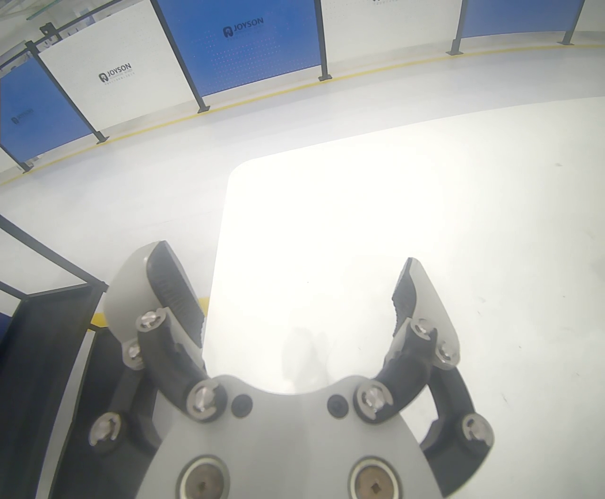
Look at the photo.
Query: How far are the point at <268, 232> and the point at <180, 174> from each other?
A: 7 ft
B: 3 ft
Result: A: 7 ft
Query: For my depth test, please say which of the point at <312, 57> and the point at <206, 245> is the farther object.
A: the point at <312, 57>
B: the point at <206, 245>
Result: A: the point at <312, 57>
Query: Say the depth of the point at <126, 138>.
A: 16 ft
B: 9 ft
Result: B: 9 ft
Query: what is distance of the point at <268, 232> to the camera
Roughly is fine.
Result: 1 ft.
